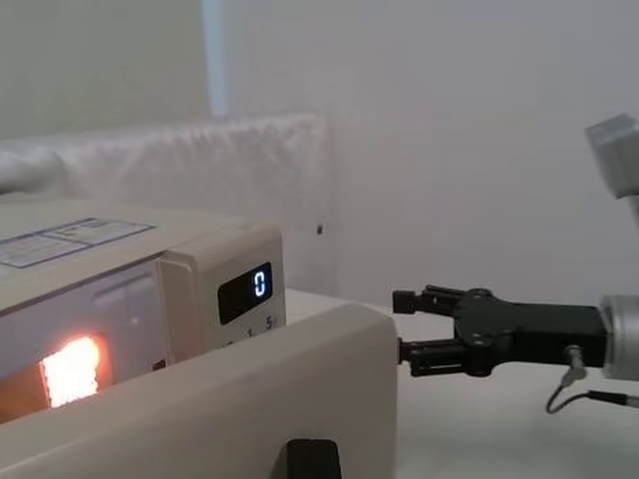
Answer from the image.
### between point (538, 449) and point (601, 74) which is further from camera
Point (601, 74)

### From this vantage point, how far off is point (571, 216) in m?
About 0.870 m

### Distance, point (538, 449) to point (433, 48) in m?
About 0.620 m

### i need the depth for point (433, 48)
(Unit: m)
About 0.877 m

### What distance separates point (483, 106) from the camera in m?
About 0.873 m

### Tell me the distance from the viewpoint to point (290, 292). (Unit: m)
About 0.927 m

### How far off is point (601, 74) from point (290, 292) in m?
About 0.567 m

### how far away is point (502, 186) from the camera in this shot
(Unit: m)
About 0.894 m

